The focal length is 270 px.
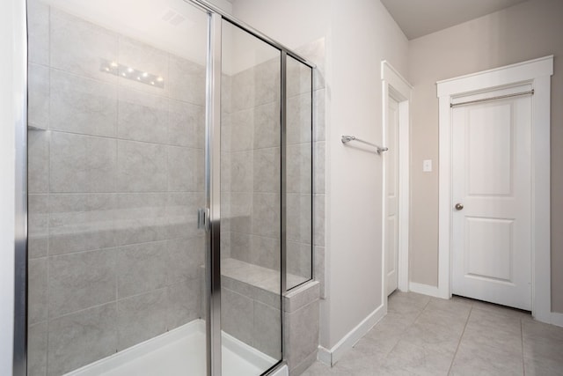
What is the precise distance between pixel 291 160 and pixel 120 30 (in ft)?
3.73

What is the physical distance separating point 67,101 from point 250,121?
2.89 ft

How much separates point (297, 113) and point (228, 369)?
4.67ft

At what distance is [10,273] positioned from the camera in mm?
582

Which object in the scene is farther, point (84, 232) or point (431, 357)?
point (431, 357)

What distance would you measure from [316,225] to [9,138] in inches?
55.1

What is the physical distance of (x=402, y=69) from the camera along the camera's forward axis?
2645 mm

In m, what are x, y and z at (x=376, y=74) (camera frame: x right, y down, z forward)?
(0.76, -0.91, 2.18)

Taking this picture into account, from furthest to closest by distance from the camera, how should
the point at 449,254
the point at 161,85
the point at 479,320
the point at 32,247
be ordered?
the point at 449,254 → the point at 479,320 → the point at 161,85 → the point at 32,247

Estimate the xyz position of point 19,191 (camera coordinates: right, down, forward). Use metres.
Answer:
(-0.71, 0.01, 0.74)

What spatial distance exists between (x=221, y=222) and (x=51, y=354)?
1059 millimetres

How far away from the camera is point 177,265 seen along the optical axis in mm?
1675

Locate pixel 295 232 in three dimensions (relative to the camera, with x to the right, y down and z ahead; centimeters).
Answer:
(8, 28, 168)

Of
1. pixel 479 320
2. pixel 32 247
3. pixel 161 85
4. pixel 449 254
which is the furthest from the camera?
pixel 449 254

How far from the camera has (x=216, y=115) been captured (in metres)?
1.23

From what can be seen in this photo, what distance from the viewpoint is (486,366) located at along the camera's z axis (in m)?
1.60

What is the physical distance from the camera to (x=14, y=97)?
63 cm

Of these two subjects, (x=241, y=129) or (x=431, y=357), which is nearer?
(x=241, y=129)

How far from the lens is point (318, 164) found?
1.68 metres

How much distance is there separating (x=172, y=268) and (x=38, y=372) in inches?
28.2

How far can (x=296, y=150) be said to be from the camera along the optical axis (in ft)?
5.53

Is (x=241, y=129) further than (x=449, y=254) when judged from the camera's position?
No

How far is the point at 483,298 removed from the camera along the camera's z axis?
98.0 inches
